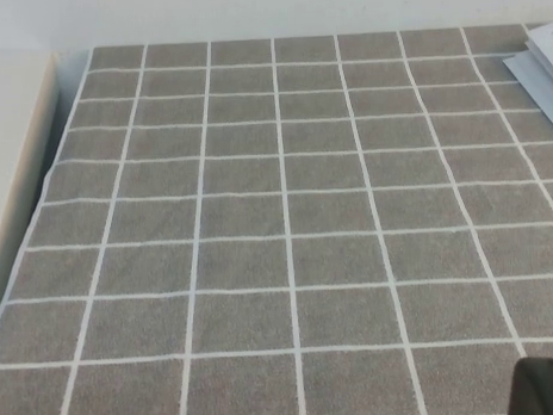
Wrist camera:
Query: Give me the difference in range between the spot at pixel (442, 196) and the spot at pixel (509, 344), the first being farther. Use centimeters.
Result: 8.7 centimeters
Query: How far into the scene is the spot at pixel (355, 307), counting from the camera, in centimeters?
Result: 33.9 centimeters
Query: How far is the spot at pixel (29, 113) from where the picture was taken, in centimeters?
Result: 49.2 centimeters
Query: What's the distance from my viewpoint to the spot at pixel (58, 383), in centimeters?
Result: 30.6 centimeters
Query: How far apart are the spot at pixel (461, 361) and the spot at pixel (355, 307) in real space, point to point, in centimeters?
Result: 5.5 centimeters
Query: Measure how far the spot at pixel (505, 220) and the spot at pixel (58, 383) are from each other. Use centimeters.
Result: 24.2 centimeters
